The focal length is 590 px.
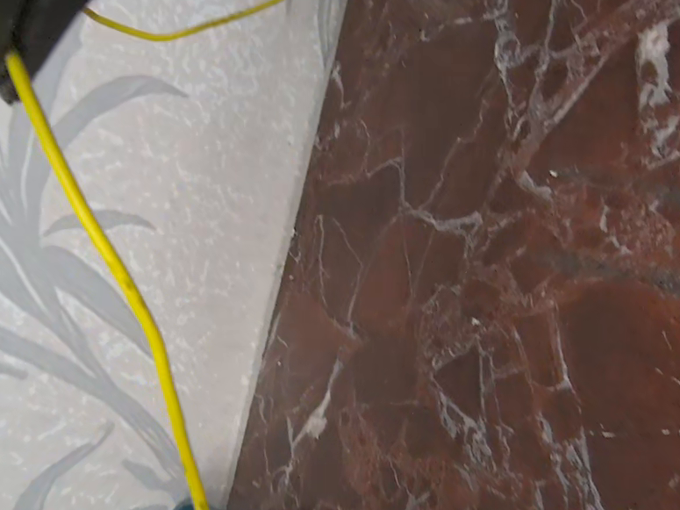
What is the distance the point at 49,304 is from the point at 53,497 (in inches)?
6.18

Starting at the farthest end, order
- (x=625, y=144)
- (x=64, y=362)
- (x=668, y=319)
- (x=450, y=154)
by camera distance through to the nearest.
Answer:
(x=64, y=362) > (x=450, y=154) > (x=625, y=144) > (x=668, y=319)

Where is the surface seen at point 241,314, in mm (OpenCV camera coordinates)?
(-104, 59, 609)

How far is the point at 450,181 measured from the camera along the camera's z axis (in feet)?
1.508

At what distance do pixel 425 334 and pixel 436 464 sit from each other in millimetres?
86

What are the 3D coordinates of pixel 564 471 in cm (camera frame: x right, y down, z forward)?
(12.3, 11.3, 33.0)

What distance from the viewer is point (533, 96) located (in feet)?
1.395

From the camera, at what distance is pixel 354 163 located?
1.819 ft

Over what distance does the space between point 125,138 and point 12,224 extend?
122mm

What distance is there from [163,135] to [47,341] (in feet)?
0.674

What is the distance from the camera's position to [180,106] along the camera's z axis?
57.3 cm

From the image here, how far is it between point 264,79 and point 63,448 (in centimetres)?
39.2

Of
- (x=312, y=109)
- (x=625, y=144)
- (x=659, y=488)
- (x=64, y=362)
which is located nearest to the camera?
(x=659, y=488)

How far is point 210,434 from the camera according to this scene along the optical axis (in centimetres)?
58.4

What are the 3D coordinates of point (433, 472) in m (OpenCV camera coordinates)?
(0.061, 0.136, 0.391)

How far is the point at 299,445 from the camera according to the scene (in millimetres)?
497

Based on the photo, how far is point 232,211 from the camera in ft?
1.987

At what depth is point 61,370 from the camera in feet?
1.634

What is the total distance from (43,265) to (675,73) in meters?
0.476

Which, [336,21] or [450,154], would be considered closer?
[450,154]

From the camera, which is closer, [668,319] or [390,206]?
[668,319]

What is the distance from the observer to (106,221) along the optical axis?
0.527m

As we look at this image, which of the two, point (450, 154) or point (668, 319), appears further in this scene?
point (450, 154)
